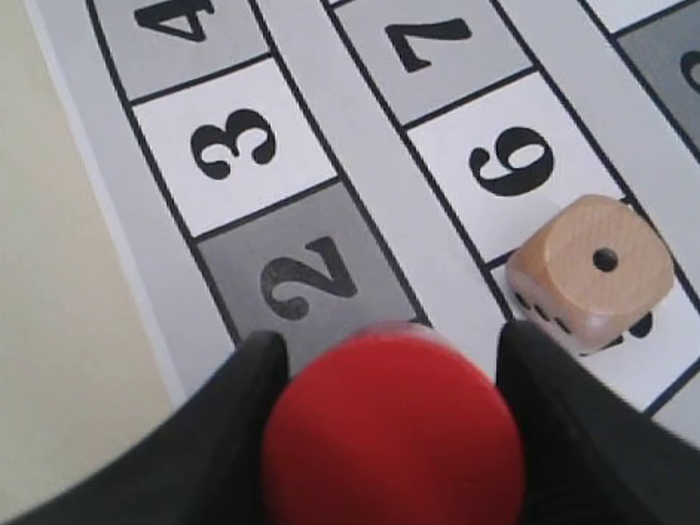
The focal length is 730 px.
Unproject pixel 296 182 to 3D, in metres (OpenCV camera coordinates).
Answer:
(-0.015, -0.023, 0.208)

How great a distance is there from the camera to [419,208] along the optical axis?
0.669 ft

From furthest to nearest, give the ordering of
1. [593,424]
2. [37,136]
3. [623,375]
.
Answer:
[37,136]
[623,375]
[593,424]

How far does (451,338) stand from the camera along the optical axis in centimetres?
19.4

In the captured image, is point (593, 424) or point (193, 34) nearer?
point (593, 424)

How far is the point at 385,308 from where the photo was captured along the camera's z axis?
197mm

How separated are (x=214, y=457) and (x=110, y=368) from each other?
0.416 feet

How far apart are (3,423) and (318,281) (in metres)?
0.088

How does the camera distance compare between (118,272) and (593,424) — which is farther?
(118,272)

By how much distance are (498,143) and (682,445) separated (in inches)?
5.47

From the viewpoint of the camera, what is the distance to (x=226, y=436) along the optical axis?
8.4 centimetres

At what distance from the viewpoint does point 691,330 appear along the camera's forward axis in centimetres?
19.1

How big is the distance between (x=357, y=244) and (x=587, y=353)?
6.6 centimetres

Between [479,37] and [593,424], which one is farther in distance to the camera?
[479,37]

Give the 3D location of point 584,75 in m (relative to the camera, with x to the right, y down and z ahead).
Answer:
(0.069, -0.055, 0.211)

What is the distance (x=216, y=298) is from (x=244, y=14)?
0.089 meters

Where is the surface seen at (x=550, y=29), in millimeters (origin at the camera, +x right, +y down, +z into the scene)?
(60, -70, 216)

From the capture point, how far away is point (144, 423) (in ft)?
0.631

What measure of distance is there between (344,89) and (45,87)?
0.089 meters

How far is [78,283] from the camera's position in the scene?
202 millimetres

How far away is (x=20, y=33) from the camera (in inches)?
8.80

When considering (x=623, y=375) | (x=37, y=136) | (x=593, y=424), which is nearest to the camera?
(x=593, y=424)

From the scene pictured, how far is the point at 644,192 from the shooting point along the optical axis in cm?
20.1
